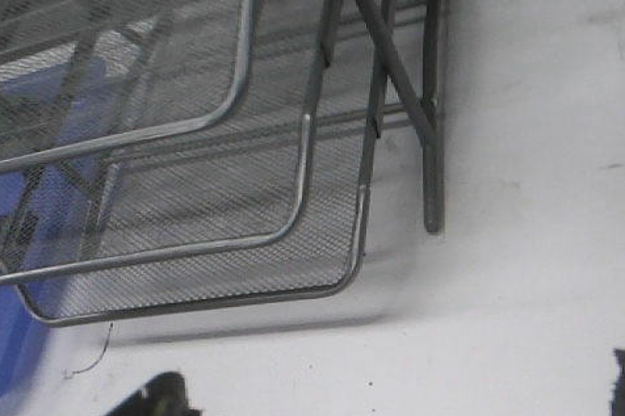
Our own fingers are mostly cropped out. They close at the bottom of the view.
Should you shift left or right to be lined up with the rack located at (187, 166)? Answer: left
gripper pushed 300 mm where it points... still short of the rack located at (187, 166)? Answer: Yes.
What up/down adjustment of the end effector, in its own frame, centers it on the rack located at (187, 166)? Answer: Down: 50 mm.
